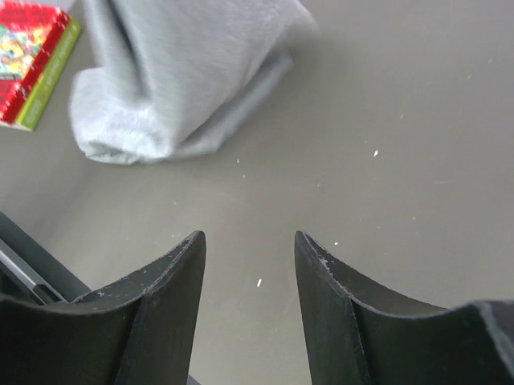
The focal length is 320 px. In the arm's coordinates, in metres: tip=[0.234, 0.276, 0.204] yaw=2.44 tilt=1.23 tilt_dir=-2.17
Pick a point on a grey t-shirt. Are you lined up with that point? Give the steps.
Grey t-shirt: pixel (185, 72)
Where the gripper would land, going straight down: (299, 276)
Gap right in the picture: about -0.090 m
Gap up in the picture: about 0.184 m
Picture right, in the arm's axes = (cos(yaw), sin(yaw)) = (cos(2.44), sin(2.44)) = (-0.764, 0.645)
Picture up, in the arm's axes = (-sin(yaw), cos(yaw)) = (-0.645, -0.764)
Move = gap right * picture right + gap up * picture up = -0.090 * (-0.764, 0.645) + 0.184 * (-0.645, -0.764) = (-0.050, -0.199) m
Goal = tip + move = (0.234, 0.276) + (-0.050, -0.199) = (0.184, 0.077) m
Distance to move = sqrt((-0.050)^2 + (-0.199)^2) = 0.205 m
Lined up (within 0.02 m)? 0.205 >= 0.02, so no
